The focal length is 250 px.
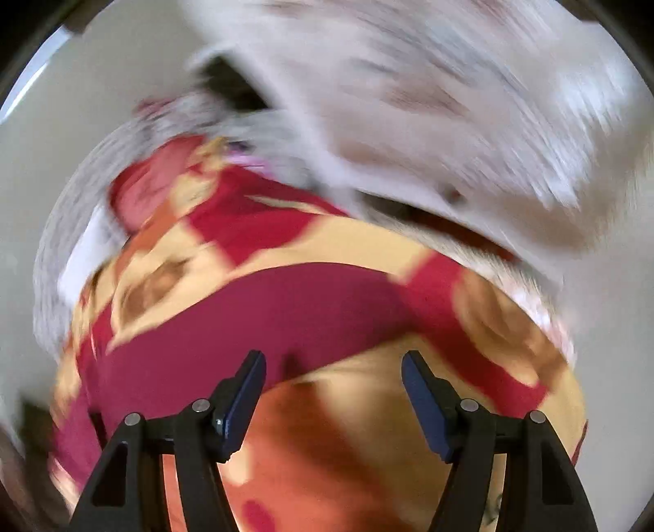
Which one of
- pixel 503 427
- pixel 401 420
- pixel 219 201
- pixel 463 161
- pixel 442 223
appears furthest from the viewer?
pixel 219 201

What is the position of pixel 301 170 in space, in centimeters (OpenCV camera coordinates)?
(-4.8, -20.5, 40.2)

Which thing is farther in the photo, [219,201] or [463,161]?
[219,201]

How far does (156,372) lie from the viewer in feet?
0.69

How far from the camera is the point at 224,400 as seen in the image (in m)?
0.08

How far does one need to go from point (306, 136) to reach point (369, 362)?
25.6 centimetres

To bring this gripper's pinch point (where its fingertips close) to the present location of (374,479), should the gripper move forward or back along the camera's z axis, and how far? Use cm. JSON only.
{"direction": "back", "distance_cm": 2.0}

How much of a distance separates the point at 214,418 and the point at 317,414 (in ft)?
0.28

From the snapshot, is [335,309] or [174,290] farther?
[174,290]

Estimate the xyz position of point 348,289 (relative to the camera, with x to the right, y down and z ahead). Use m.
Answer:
(0.015, 0.000, 0.191)

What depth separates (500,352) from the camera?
0.15 meters

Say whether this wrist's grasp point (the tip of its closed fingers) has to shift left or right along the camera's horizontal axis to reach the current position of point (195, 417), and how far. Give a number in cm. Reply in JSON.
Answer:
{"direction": "left", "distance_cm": 4.4}

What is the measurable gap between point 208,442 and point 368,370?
10.5 centimetres

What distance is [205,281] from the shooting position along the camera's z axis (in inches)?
9.80

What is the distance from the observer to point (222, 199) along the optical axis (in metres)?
0.37

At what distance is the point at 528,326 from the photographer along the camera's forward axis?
15.5cm

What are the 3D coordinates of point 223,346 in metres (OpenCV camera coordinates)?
(-0.088, 0.047, 0.193)

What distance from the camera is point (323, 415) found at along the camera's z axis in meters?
0.14

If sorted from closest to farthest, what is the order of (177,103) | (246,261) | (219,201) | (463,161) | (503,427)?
(503,427) < (463,161) < (246,261) < (219,201) < (177,103)

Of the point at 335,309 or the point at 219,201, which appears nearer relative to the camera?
the point at 335,309

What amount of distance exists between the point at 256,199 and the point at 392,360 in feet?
1.02

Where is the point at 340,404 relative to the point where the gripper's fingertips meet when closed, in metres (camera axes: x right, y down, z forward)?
(0.005, 0.031, 0.008)

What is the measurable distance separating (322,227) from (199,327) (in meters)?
0.15

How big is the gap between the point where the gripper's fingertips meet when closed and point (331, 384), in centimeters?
2.7

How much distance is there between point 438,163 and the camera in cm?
17.8

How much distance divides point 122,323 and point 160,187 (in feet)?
1.58

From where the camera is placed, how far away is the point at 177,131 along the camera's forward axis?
25.67 inches
